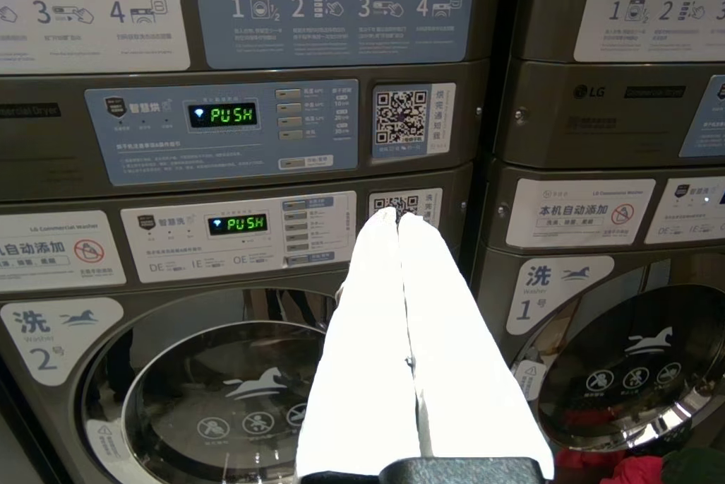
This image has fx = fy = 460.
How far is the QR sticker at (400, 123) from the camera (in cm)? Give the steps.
Physical span: about 6.0 cm
Endpoints: (400, 142), (402, 90)
Span in pixels = sqrt((402 - 400)^2 + (142 - 90)^2) = 52 px
Distance = focal length * physical span / span in pixels = 460 * 6.0 / 52 = 53.1 cm
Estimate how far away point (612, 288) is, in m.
0.73
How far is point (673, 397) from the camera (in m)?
0.94
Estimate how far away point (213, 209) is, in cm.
55.3
